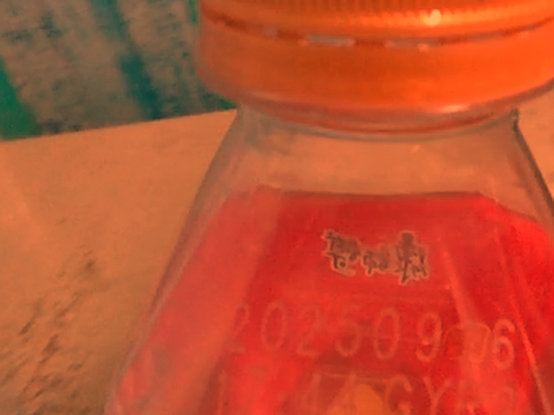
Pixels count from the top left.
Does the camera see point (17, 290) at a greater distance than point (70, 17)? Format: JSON {"estimate": false}
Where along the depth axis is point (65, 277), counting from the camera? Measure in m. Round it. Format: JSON {"estimate_m": 0.53}
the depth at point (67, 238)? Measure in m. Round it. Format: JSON {"estimate_m": 0.58}
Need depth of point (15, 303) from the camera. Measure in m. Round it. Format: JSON {"estimate_m": 0.52}
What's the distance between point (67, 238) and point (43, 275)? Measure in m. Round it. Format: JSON {"estimate_m": 0.05}
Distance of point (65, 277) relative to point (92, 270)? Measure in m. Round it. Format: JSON {"estimate_m": 0.02}
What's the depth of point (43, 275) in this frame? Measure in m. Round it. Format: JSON {"estimate_m": 0.54}
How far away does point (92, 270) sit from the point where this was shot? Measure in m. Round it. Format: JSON {"estimate_m": 0.53}
